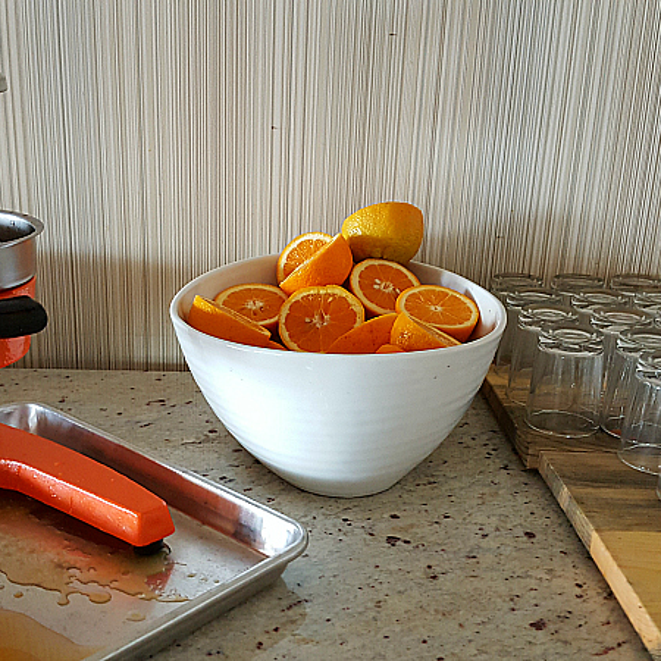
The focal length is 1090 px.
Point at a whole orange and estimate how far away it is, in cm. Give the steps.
Pixel: (385, 231)
Opposite edges: (342, 234), (423, 228)
Span in pixels = √((423 - 342)² + (234 - 228)²) = 81 px
Physical span ≈ 6.7 cm
Distance from the camera = focal length · physical span / span in pixels = 1090 · 6.7 / 81 = 90.2 cm
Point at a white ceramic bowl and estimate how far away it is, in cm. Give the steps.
Pixel: (335, 391)
Opposite edges: (194, 376), (467, 403)
Span in pixels = √((467 - 194)² + (403 - 376)²) = 274 px
Physical span ≈ 19.1 cm
Distance from the camera = focal length · physical span / span in pixels = 1090 · 19.1 / 274 = 76.0 cm
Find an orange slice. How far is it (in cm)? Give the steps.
Pixel: (318, 318)
Opposite edges: (259, 326), (362, 303)
Span in pixels = √((362 - 259)² + (326 - 303)²) = 106 px
Physical span ≈ 8.0 cm
Distance from the camera = focal length · physical span / span in pixels = 1090 · 8.0 / 106 = 82.3 cm
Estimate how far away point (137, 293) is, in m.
1.002
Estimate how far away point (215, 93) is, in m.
0.945
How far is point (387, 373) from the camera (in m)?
0.734
